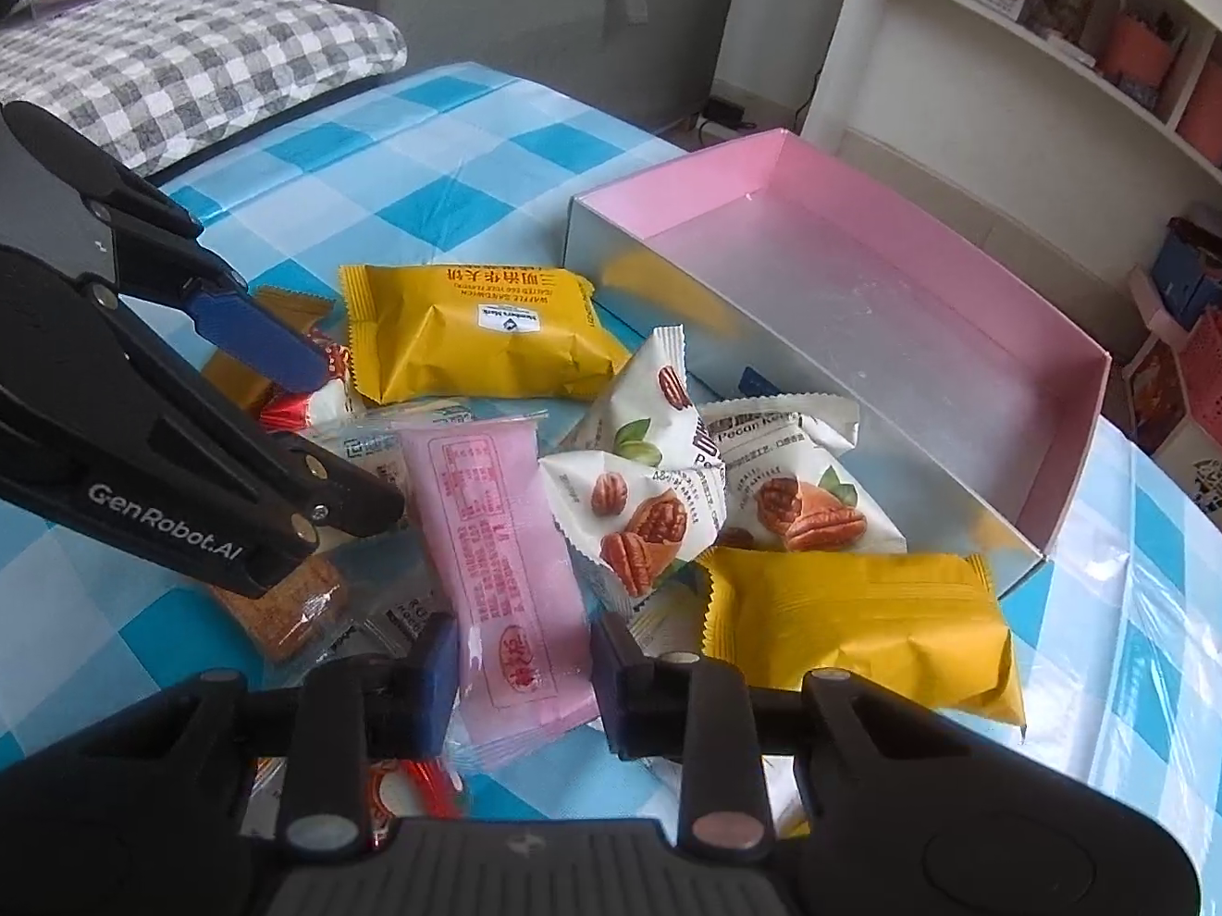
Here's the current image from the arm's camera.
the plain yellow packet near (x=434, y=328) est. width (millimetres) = 52
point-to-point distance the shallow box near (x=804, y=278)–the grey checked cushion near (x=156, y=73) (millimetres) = 409
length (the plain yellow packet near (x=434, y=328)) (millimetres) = 100
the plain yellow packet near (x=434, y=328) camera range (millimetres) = 247
